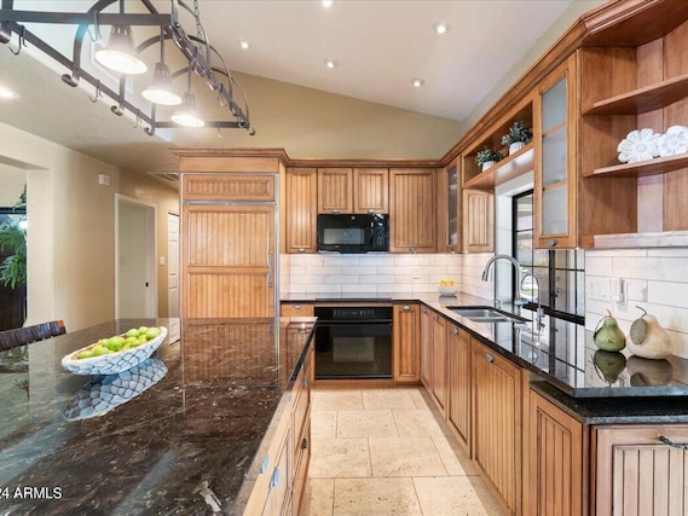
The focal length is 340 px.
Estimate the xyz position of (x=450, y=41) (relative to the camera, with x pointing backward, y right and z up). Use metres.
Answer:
(-2.52, 0.82, 1.65)

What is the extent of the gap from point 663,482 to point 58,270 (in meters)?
4.90

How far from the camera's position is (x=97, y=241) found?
170 inches

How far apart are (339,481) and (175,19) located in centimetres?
242

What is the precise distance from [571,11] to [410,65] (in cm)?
132

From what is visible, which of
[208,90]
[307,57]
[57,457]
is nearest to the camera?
[57,457]

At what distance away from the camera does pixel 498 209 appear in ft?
9.91

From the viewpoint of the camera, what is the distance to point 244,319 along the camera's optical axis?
87.3 inches

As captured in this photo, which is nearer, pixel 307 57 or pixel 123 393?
pixel 123 393

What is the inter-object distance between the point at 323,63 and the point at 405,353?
9.88ft

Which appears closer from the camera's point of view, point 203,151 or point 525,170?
point 525,170

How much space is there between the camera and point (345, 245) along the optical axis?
3.55m

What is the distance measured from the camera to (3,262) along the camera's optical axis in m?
4.58

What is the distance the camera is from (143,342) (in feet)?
4.30

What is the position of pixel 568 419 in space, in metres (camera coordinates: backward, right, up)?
(-1.09, 0.76, -0.55)

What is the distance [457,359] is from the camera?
2.24 meters

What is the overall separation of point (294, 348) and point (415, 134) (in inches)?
129

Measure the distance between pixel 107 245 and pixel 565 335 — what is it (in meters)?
5.07

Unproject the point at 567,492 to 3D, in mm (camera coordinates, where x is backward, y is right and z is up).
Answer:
(-1100, 764, -798)

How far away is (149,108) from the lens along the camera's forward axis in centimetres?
372

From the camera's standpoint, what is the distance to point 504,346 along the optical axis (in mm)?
1560

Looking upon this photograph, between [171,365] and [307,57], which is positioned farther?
[307,57]

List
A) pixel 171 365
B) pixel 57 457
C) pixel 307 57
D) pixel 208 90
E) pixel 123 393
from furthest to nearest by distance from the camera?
pixel 208 90, pixel 307 57, pixel 171 365, pixel 123 393, pixel 57 457
